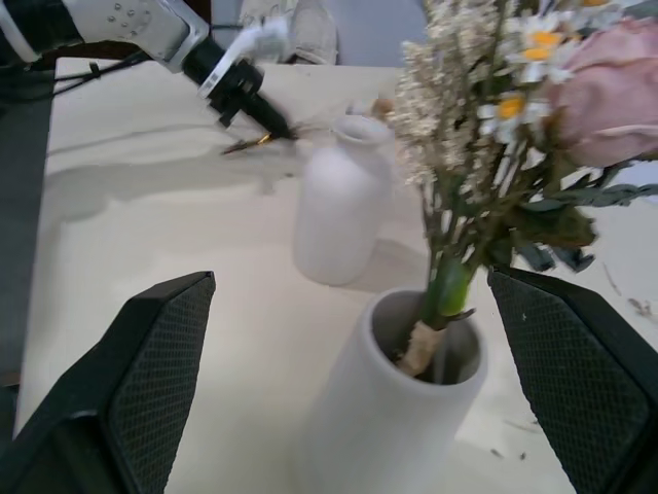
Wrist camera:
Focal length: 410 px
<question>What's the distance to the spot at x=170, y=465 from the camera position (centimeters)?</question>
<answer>About 7.1 centimeters.</answer>
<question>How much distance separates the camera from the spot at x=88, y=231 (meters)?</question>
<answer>It's about 0.378 meters away.</answer>
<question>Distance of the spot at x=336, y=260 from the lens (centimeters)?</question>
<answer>The spot at x=336, y=260 sits about 34.6 centimeters away.</answer>
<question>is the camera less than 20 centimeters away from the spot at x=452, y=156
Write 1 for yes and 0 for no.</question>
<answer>1</answer>
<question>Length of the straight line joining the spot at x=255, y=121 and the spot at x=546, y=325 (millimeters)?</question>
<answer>Estimated: 406 millimeters.</answer>
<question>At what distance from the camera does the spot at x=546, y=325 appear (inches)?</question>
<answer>It's 3.1 inches away.</answer>
